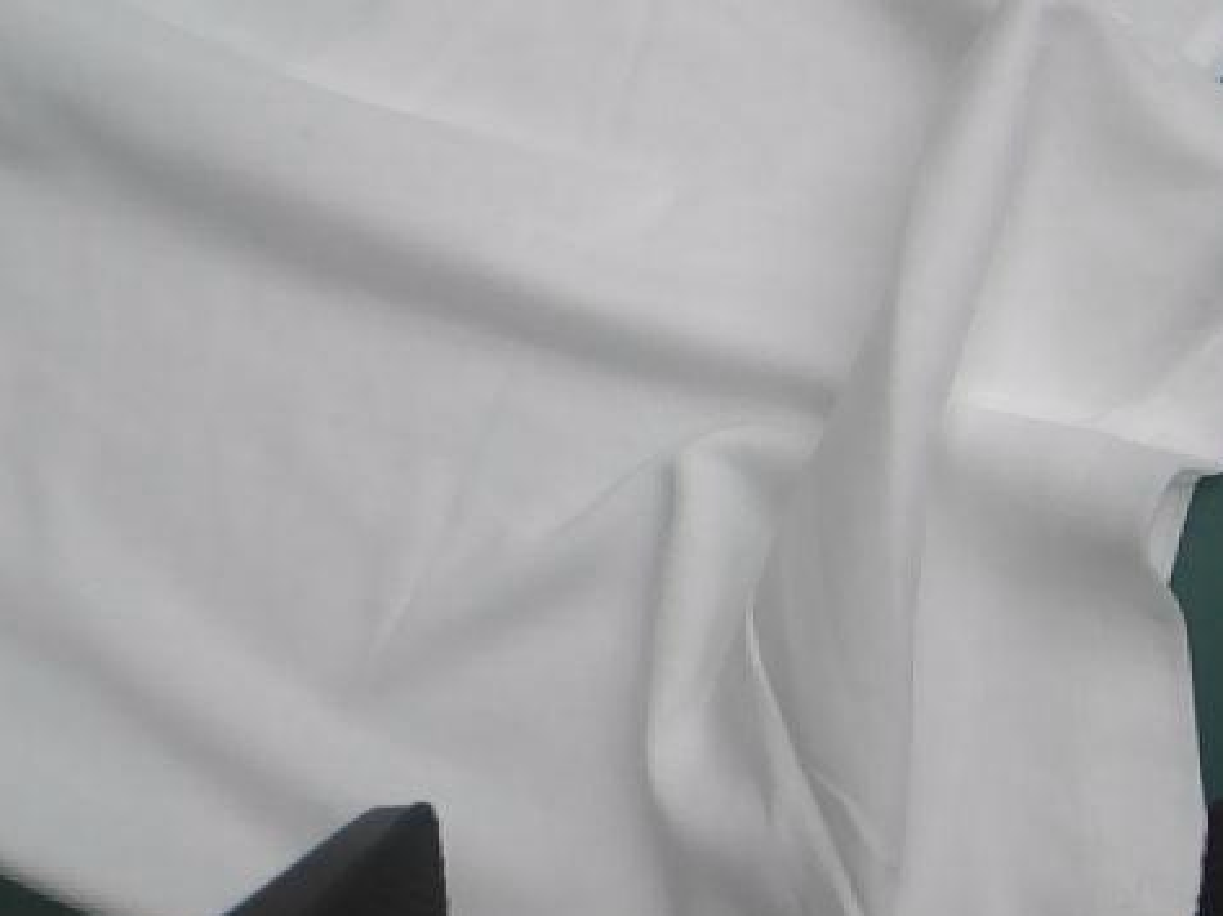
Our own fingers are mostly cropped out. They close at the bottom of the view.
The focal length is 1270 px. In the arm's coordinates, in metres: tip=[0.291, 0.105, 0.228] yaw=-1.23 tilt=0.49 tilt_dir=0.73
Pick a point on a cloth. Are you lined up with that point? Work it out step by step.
Cloth: at (638, 437)
Spot straight below the gripper: (938, 776)
Offset right in the image ≈ -0.067 m
Offset up in the image ≈ 0.072 m
Image right, in the arm's axes = (cos(yaw), sin(yaw)) = (cos(-1.23), sin(-1.23)) = (0.334, -0.942)
Image up, in the arm's axes = (-sin(yaw), cos(yaw)) = (0.942, 0.334)
Move = offset right × image right + offset up × image up = -0.067 × (0.334, -0.942) + 0.072 × (0.942, 0.334) = (0.045, 0.087) m
Target = tip + move = (0.291, 0.105) + (0.045, 0.087) = (0.336, 0.192) m
Length of the move = √(0.045² + 0.087²) = 0.098 m
Lined up (within 0.02 m)? 0.098 ≥ 0.02, so no
